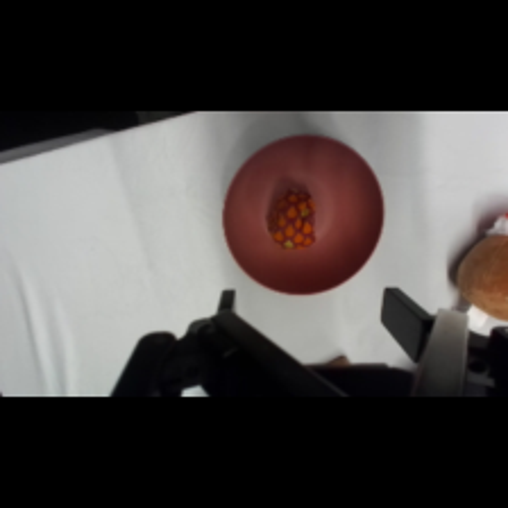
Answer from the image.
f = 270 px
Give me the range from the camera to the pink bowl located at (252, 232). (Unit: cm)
I'd say 34.7 cm.
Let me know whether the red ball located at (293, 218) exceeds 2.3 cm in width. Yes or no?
Yes.
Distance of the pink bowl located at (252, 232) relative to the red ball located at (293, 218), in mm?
Around 66 mm, point to point.
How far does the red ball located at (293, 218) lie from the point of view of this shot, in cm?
Maybe 29.9 cm.
